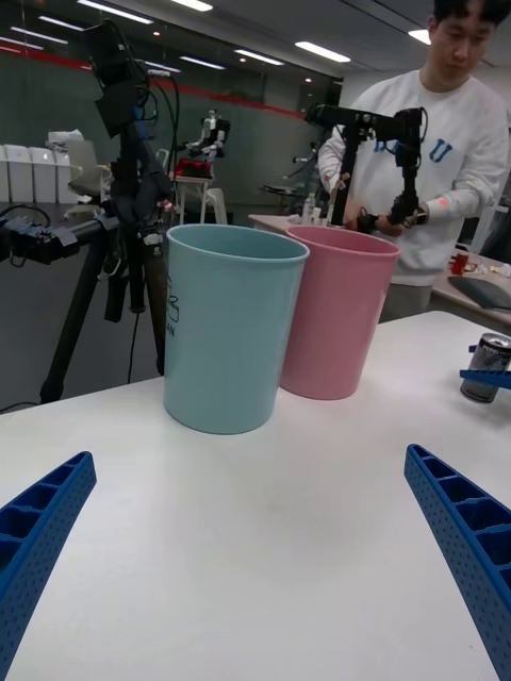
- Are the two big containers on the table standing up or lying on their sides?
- Both containers are standing upright.
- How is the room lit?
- It is lit by bright strip lights on the ceiling.
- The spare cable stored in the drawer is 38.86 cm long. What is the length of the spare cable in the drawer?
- 38.86 cm
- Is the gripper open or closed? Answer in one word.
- Open
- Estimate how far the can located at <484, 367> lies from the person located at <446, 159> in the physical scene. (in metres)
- 0.715 m.
